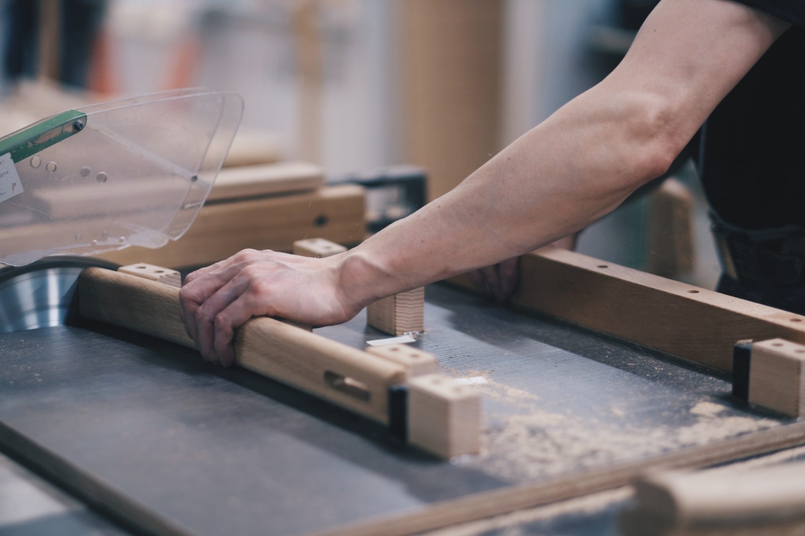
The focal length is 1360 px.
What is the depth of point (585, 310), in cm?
148.1
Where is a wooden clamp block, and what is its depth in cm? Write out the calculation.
Pixel: (443, 416)
Edge pixels: (418, 376), (467, 453)
Size in pixels = sqrt((467 - 418)**2 + (453 - 376)**2) = 91 px
Physical size ~ 7.5 cm
Depth = focal length * physical size / size in pixels = 1360 * 7.5 / 91 = 112.1 cm
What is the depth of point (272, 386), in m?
1.289
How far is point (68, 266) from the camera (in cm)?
152.4
